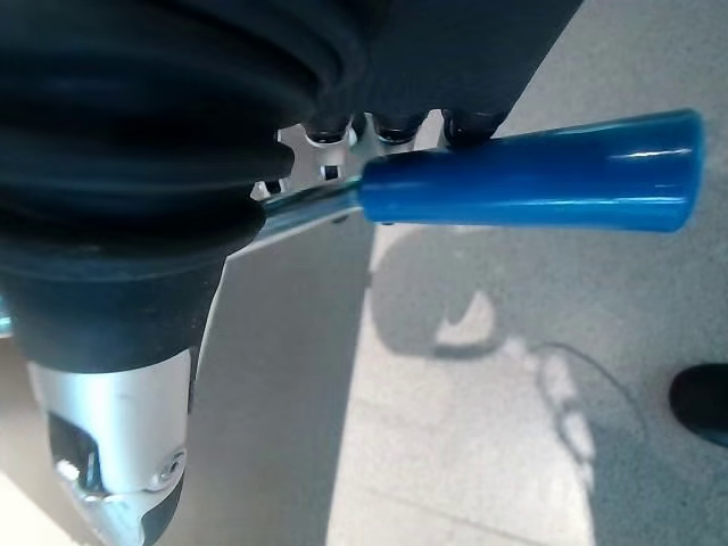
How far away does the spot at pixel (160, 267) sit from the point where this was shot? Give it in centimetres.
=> 6 centimetres.
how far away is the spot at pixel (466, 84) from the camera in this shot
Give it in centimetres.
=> 7 centimetres.
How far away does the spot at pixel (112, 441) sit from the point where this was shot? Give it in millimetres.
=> 89 millimetres.
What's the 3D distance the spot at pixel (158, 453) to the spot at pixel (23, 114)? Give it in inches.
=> 4 inches.
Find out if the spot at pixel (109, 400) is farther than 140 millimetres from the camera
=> No.
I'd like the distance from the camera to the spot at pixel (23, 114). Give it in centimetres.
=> 4 centimetres.
